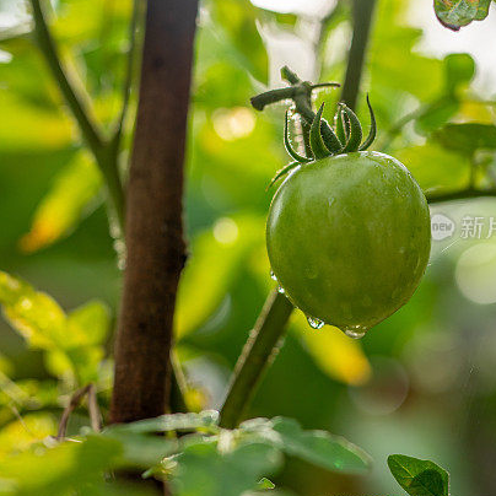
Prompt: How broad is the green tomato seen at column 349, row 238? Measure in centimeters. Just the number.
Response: 5.4

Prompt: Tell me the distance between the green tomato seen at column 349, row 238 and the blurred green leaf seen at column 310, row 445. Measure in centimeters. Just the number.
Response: 10.1

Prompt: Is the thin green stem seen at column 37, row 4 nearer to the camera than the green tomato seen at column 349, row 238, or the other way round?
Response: green tomato

